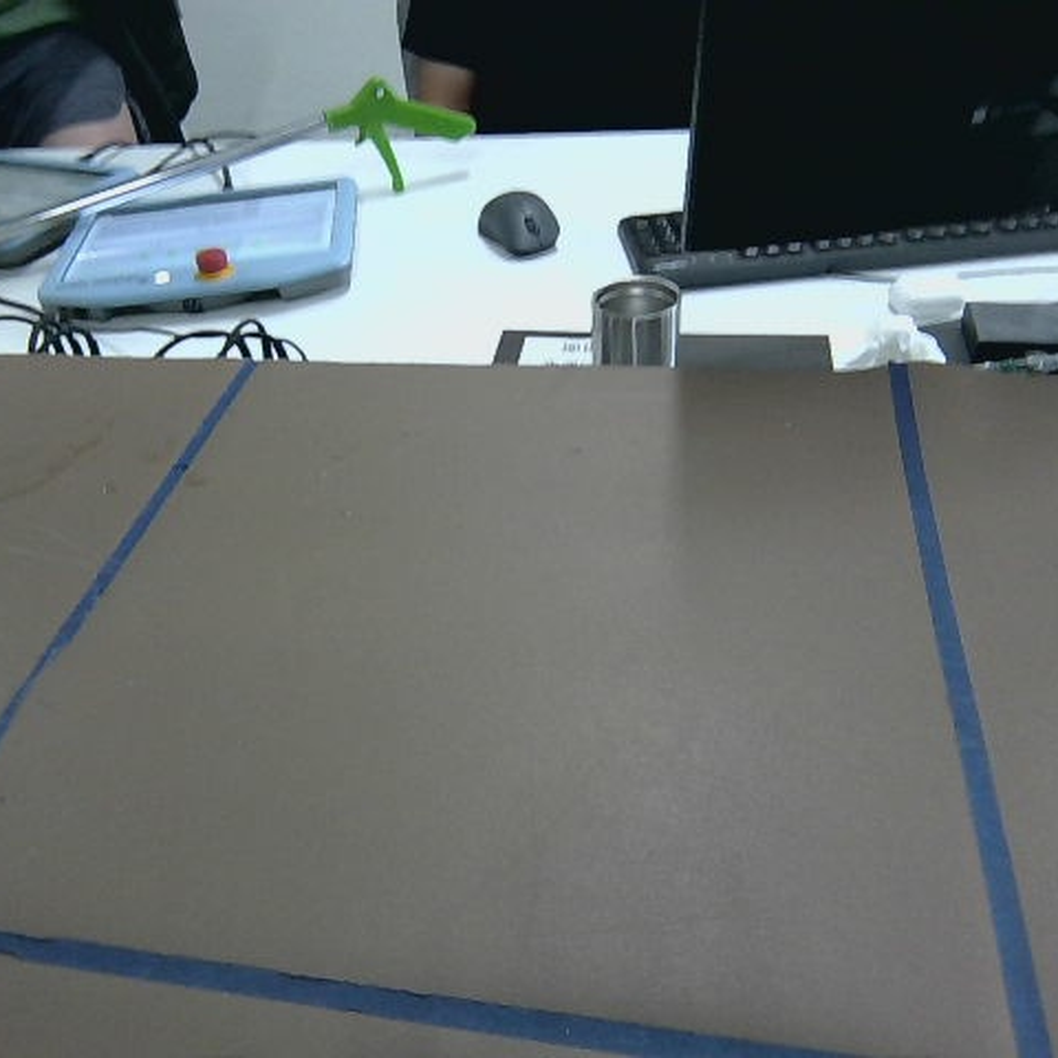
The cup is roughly 5.2 cm across.
